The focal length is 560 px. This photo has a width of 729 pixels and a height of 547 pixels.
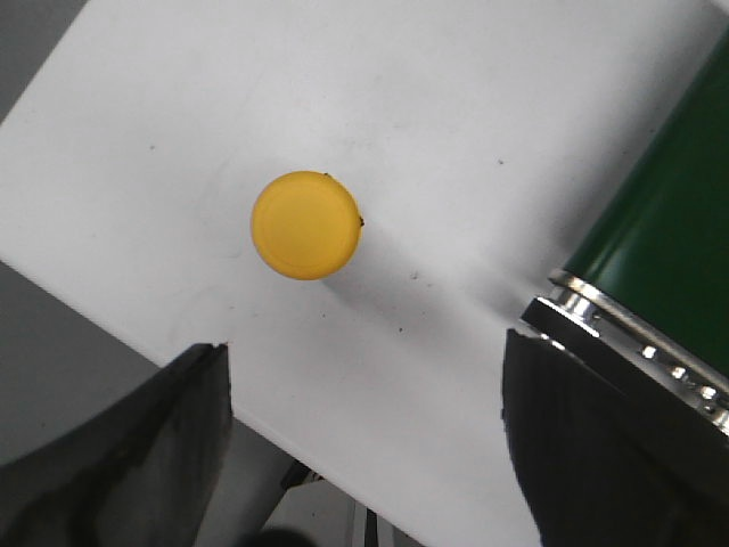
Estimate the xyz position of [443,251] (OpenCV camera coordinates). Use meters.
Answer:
(0.038, 0.001, 0.273)

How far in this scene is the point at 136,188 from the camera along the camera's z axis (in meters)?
0.266

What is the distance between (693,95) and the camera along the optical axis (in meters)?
0.210

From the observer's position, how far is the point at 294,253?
193 mm

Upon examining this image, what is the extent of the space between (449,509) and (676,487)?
0.774 feet

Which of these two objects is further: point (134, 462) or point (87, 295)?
point (87, 295)

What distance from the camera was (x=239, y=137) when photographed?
0.267 meters

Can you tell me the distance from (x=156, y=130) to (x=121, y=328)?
9.6 cm

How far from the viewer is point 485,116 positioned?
0.886 feet

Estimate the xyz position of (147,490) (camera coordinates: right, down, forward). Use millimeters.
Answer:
(-30, 33, 78)

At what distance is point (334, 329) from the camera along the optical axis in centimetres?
27.3

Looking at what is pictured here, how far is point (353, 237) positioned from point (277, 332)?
0.097 meters

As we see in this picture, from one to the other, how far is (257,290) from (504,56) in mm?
163

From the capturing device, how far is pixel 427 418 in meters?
0.277

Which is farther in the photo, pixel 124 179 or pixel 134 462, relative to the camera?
pixel 124 179

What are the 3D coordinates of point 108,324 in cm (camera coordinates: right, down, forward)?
(-12.3, 3.6, 26.9)

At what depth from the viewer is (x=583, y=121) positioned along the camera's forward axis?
27.2 cm

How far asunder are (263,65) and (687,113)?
180 mm

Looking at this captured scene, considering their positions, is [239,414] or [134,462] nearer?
[134,462]

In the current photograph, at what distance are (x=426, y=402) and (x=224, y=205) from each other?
138 mm

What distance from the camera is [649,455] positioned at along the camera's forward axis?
2.88 inches
